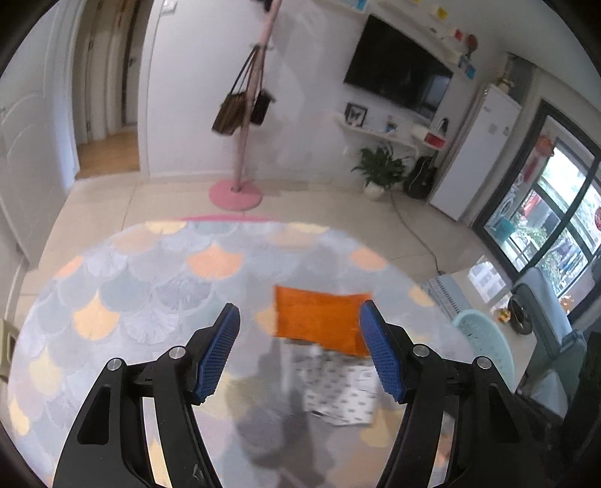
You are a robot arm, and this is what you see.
[request] depth of pixel (240, 198)
Round it.
[reply] The distance from the camera to pixel (240, 198) is 1.5 m.
[request] Between pixel (299, 67) and pixel (499, 238), how far is it? Round it.
[reply] The vector from pixel (499, 238) to pixel (299, 67) has a length of 3.4 m.
[request] How far from the camera would you say pixel (410, 192) is? Round it.
[reply] From the viewpoint of this photo, pixel (410, 192) is 2.3 m away.
[request] How far apart are pixel (294, 246) and pixel (410, 192) in real space, point to point? Round it.
[reply] Taking depth into account, pixel (294, 246) and pixel (410, 192) are 2.5 m apart.
[request] Which one is more distant from the lens: pixel (133, 324) or pixel (194, 136)?
[reply] For pixel (133, 324) versus pixel (194, 136), the deeper object is pixel (194, 136).
